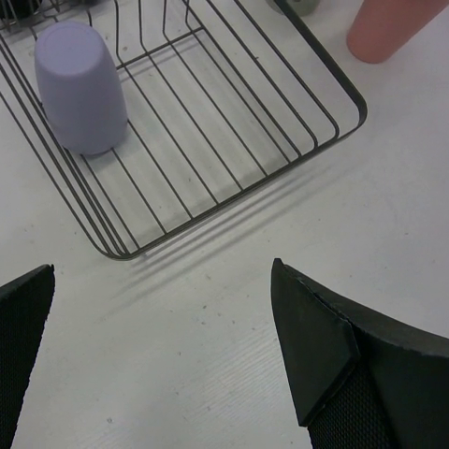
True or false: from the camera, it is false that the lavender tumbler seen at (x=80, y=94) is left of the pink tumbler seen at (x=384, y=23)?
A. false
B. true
A
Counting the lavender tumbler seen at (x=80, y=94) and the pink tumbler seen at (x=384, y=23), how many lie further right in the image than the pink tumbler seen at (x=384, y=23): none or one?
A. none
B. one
A
